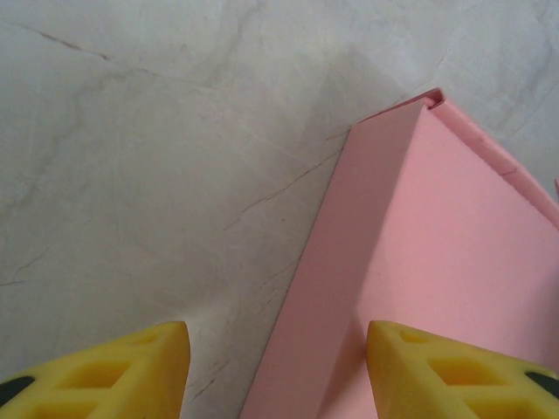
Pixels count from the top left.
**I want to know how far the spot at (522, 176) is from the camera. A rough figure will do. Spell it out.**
thirteen centimetres

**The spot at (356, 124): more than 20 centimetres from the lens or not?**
no

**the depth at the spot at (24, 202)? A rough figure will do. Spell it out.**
nine centimetres

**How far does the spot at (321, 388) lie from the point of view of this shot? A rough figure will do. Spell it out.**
nine centimetres

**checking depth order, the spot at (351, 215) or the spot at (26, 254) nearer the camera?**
the spot at (26, 254)

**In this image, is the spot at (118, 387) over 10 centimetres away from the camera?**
no

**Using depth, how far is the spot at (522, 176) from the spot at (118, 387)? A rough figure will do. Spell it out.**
fifteen centimetres

